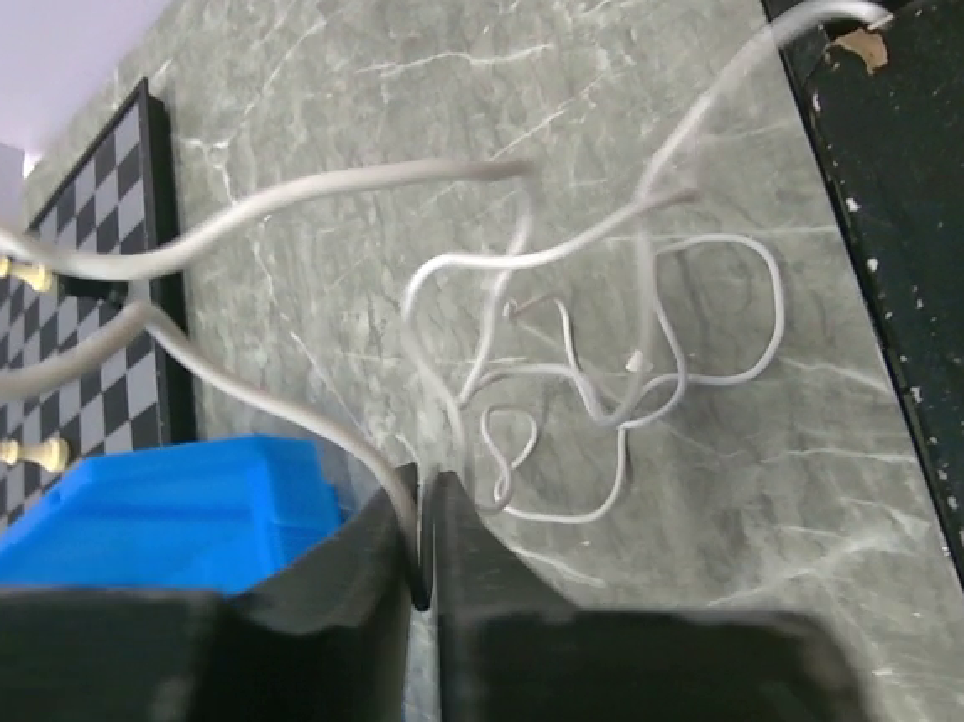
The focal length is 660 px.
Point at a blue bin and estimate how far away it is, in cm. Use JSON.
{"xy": [214, 516], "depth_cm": 33.4}
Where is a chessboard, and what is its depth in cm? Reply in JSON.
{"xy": [113, 205], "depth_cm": 50.1}
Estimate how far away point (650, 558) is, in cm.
22.8
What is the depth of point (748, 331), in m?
0.218
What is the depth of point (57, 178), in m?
0.646
